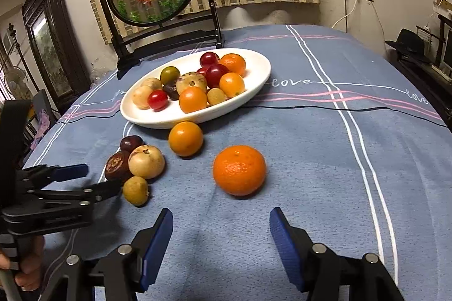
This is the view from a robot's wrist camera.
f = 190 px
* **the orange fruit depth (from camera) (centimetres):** 19.2
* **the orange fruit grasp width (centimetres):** 3.8
